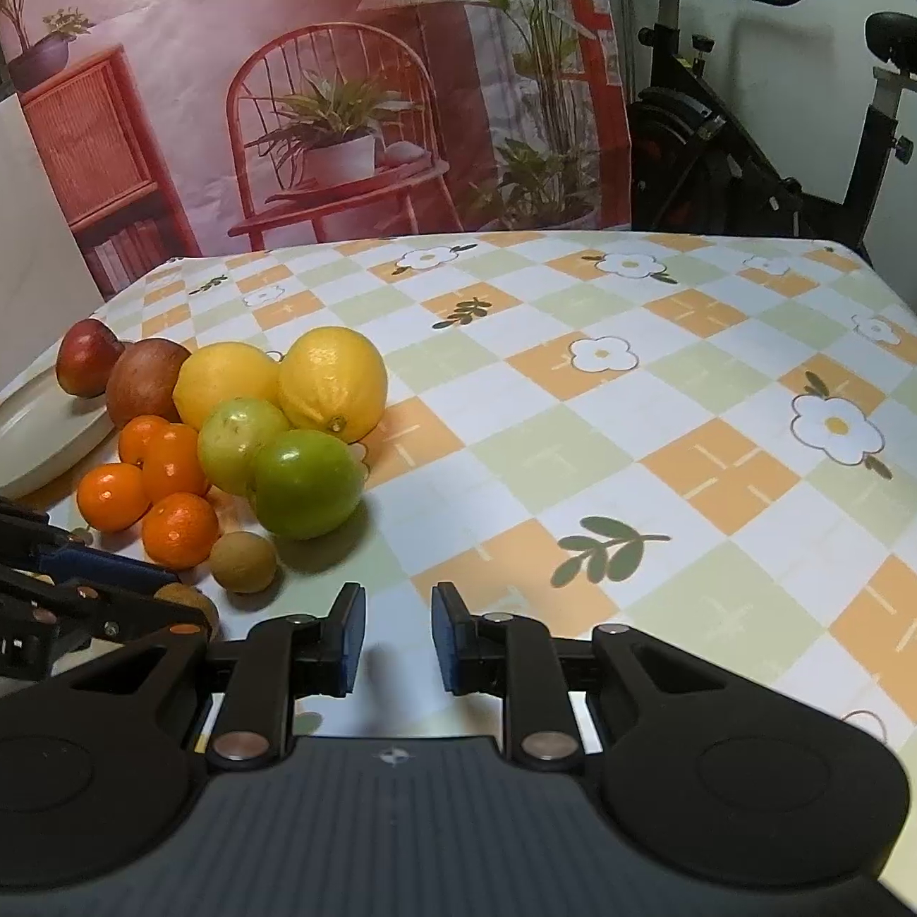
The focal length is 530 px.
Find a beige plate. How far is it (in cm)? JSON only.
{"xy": [38, 431], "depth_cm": 36.7}
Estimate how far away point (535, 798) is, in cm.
4.7
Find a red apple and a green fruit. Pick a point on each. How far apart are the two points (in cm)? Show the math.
Red apple: pixel (89, 348), depth ≈ 35.0 cm
Green fruit: pixel (305, 485), depth ≈ 19.7 cm
Offset across the image ≈ 22.3 cm
Depth offset = 35.0 - 19.7 = 15.3 cm
Distance = √(offset across the image² + depth offset²) = √(22.3² + 15.3²) = 27.0 cm
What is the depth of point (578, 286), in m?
0.347
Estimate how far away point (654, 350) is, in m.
0.270
